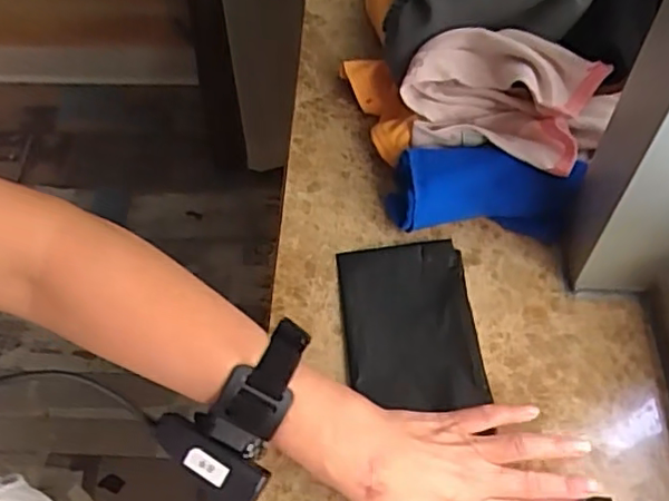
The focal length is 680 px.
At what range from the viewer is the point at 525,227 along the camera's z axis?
1.751 feet

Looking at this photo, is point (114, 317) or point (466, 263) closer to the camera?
point (114, 317)

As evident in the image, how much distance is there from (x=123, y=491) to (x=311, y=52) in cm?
95.8

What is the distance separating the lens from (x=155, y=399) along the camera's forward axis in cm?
131.6

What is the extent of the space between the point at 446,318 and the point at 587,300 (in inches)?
4.29

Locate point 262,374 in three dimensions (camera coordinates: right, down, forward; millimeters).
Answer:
(-38, 66, 357)

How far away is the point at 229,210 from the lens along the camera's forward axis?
5.486 ft

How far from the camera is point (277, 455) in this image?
428mm

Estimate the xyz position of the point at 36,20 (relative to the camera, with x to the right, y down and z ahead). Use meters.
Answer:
(-0.738, -0.570, 1.653)

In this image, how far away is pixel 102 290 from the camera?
1.107 ft

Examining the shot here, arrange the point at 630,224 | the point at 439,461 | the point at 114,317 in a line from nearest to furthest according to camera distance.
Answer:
the point at 114,317 → the point at 439,461 → the point at 630,224

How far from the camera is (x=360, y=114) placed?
0.606 meters

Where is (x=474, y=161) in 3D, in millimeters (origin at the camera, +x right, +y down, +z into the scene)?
(106, -67, 517)

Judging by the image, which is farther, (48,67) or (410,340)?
(48,67)

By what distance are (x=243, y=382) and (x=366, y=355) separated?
0.142 meters

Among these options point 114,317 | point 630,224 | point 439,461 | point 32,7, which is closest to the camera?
point 114,317

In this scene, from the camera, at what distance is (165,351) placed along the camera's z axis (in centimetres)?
35.5

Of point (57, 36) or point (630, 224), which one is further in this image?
point (57, 36)

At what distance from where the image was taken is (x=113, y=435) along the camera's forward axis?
1301 millimetres

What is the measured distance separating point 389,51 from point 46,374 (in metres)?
1.100

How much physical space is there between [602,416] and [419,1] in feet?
1.119

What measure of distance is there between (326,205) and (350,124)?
0.093 meters

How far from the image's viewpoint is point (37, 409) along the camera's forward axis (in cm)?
134.3
